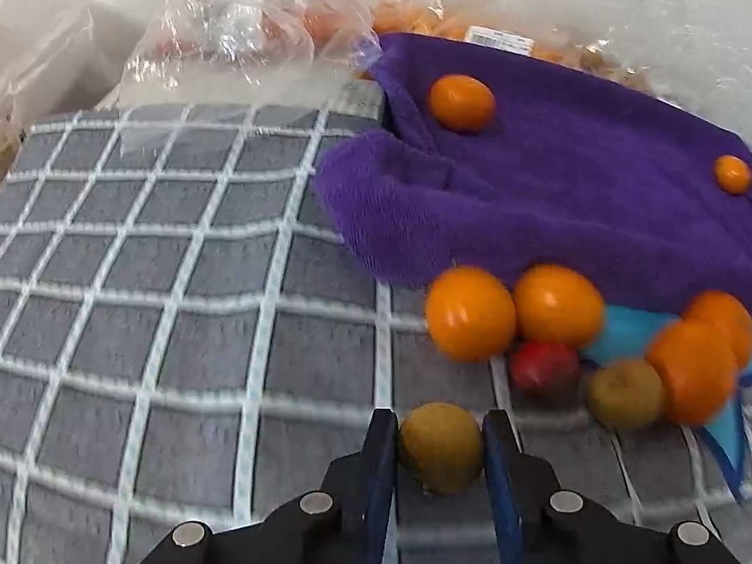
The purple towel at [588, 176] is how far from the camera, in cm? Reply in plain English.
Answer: The purple towel at [588, 176] sits 23.7 centimetres from the camera.
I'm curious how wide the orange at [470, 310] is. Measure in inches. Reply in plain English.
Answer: The span of the orange at [470, 310] from edge to edge is 1.2 inches.
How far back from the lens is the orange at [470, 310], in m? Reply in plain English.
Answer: From the lens, the orange at [470, 310] is about 0.136 metres away.
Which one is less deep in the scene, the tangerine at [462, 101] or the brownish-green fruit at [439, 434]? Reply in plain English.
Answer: When the tangerine at [462, 101] and the brownish-green fruit at [439, 434] are compared by distance to the camera, the closer is the brownish-green fruit.
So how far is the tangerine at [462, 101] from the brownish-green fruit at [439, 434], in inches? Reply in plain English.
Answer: The 3D distance between the tangerine at [462, 101] and the brownish-green fruit at [439, 434] comes to 7.5 inches.
